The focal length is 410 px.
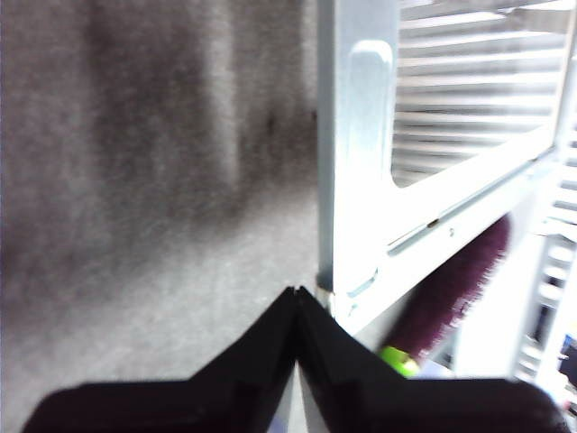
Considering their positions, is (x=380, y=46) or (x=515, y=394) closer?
(x=515, y=394)

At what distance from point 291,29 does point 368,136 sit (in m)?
0.06

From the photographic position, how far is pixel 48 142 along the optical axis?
97mm

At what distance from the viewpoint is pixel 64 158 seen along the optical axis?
0.331 ft

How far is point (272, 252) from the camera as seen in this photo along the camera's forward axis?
16.8 cm

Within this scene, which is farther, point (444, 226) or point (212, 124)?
point (444, 226)

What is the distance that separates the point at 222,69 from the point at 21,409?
0.362 feet

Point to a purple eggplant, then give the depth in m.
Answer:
(452,290), 0.285 m

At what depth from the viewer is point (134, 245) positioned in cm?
12.1

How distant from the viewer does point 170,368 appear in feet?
0.47

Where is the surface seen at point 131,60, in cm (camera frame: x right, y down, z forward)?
(-4.3, -4.1, 10.7)

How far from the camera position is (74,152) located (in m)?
0.10

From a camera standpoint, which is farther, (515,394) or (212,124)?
(212,124)

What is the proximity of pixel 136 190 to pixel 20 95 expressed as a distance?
3.6cm

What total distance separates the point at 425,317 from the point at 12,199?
0.25 metres

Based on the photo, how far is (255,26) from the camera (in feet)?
0.43

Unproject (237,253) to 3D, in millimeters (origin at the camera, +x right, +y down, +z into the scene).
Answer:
(-22, 13, 153)

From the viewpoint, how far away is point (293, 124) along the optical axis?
15.7cm
